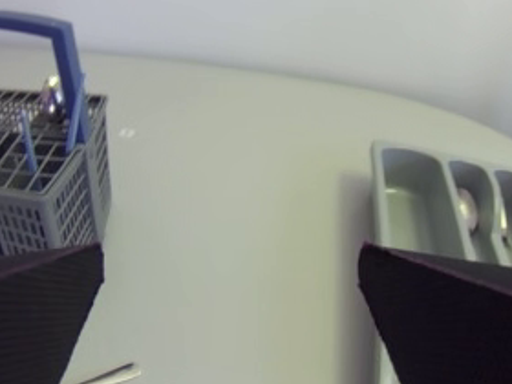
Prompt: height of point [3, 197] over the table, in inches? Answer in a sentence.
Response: Relative to the table, the height of point [3, 197] is 4.6 inches.

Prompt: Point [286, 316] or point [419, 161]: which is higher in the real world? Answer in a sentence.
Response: Of point [286, 316] and point [419, 161], point [419, 161] is higher.

